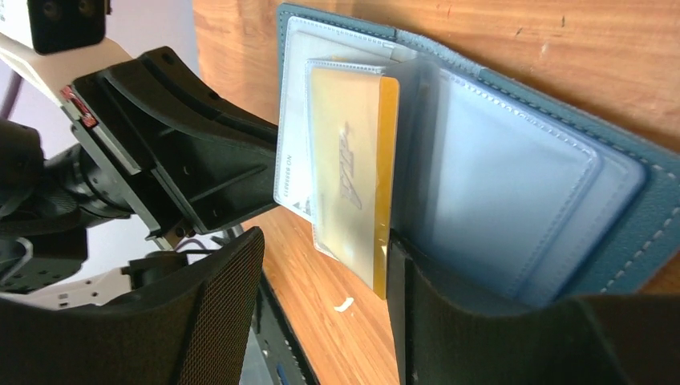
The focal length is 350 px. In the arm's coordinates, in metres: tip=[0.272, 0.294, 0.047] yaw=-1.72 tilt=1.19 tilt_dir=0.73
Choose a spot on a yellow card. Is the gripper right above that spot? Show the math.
Yellow card: at (355, 98)
Spot straight below the gripper: (340, 232)
Error right in the picture ≈ 0.018 m
Error up in the picture ≈ 0.057 m
Picture right, in the arm's axes = (cos(yaw), sin(yaw)) = (cos(-1.72), sin(-1.72)) = (-0.149, -0.989)
Picture up, in the arm's axes = (-sin(yaw), cos(yaw)) = (0.989, -0.149)
Move = error right * picture right + error up * picture up = 0.018 * (-0.149, -0.989) + 0.057 * (0.989, -0.149) = (0.054, -0.026) m
Target = tip + move = (0.272, 0.294) + (0.054, -0.026) = (0.326, 0.268) m
Distance to move = sqrt(0.054^2 + (-0.026)^2) = 0.060 m
Lined up (within 0.02 m)? 0.060 >= 0.02, so no
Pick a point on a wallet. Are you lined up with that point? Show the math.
Wallet: at (536, 192)
Spot straight below the gripper: (340, 232)
Error right in the picture ≈ 0.076 m
Error up in the picture ≈ 0.034 m
Picture right, in the arm's axes = (cos(yaw), sin(yaw)) = (cos(-1.72), sin(-1.72)) = (-0.149, -0.989)
Picture up, in the arm's axes = (-sin(yaw), cos(yaw)) = (0.989, -0.149)
Move = error right * picture right + error up * picture up = 0.076 * (-0.149, -0.989) + 0.034 * (0.989, -0.149) = (0.022, -0.080) m
Target = tip + move = (0.272, 0.294) + (0.022, -0.080) = (0.294, 0.214) m
Distance to move = sqrt(0.022^2 + (-0.080)^2) = 0.083 m
Lined up (within 0.02 m)? 0.083 >= 0.02, so no
